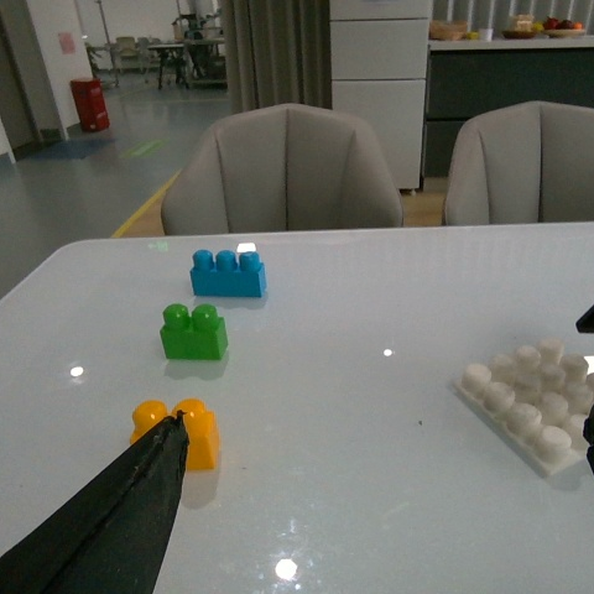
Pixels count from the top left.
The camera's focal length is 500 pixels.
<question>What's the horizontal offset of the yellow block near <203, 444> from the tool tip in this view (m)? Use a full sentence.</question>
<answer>Centering the tool tip on the yellow block near <203, 444> calls for a sideways translation of 0.110 m left.</answer>
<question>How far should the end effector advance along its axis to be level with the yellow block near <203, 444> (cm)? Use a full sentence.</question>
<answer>Measured along the approach axis, the fingertips are short of the yellow block near <203, 444> by 21.3 cm.</answer>
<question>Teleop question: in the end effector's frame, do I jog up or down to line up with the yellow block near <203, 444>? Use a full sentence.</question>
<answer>To aim directly at the yellow block near <203, 444>, the end effector must shift, in its own frame, down.</answer>
